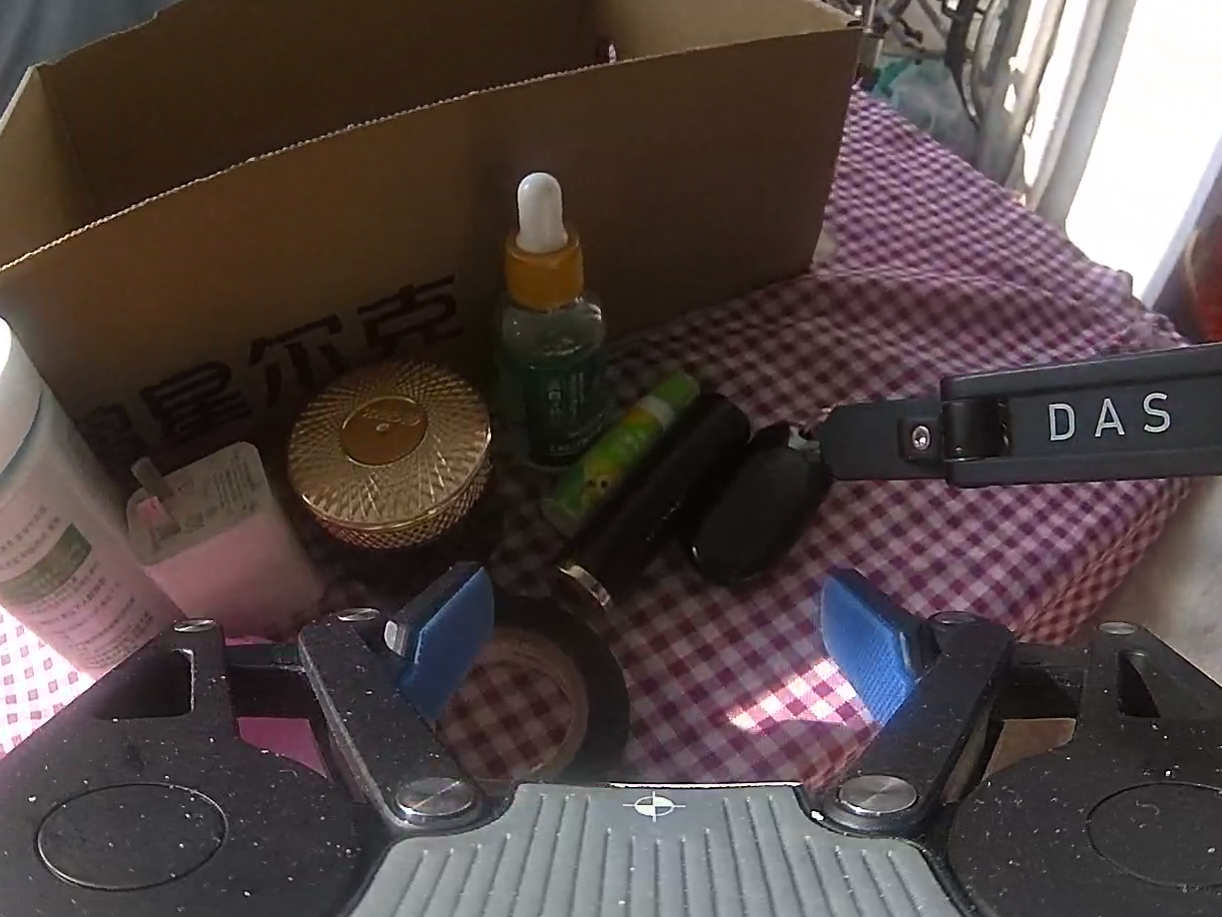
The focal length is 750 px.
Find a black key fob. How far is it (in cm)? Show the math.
Position in the image: (760, 503)
Endpoints: (724, 484), (799, 538)
Apparent span = √((799 − 724)² + (538 − 484)²) = 92 px
Real span ≈ 2.6 cm
Distance = focal length × real span ÷ apparent span = 750 × 2.6 ÷ 92 = 21.2 cm
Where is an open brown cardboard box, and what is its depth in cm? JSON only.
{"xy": [416, 166], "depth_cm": 17.4}
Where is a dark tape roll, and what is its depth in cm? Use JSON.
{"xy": [546, 693], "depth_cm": 17.9}
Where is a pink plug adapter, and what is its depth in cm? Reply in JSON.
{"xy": [217, 525], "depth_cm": 15.7}
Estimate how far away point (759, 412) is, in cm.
24.8
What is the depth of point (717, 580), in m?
0.201
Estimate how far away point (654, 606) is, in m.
0.200
